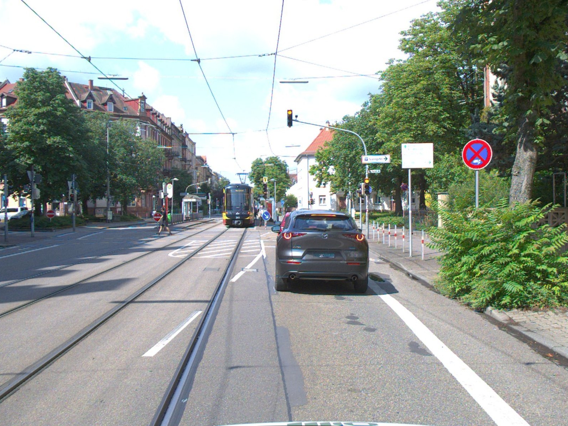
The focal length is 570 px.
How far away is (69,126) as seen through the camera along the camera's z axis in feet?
164

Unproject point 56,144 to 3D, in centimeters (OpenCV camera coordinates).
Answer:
(-1920, -552, 4896)

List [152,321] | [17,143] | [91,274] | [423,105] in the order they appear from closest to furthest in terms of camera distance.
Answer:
[152,321], [91,274], [423,105], [17,143]

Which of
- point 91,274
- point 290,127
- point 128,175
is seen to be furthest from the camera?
point 128,175

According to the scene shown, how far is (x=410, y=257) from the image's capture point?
58.3 feet

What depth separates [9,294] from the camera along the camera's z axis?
10827 millimetres

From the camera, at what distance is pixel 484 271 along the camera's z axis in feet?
30.0

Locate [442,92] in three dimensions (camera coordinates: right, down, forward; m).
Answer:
(9.95, -7.19, 35.53)

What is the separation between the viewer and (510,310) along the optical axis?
884cm

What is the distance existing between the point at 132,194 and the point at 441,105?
48.9 meters

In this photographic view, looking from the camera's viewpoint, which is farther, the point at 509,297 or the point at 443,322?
the point at 509,297

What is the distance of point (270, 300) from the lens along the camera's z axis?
9.88 meters

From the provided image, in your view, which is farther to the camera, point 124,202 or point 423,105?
point 124,202

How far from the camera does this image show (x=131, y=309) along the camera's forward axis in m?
8.92

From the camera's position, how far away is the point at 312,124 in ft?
99.4

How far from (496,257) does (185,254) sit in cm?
1205

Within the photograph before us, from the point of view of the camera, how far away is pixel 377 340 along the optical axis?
22.9ft

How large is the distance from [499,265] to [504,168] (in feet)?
31.3

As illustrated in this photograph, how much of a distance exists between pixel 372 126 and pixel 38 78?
29.0 meters

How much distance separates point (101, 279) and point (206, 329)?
6.21m

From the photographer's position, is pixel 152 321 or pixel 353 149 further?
pixel 353 149

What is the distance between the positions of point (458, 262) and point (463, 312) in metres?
1.85

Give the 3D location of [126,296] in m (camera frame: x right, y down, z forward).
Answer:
(-2.78, 1.41, 10.24)
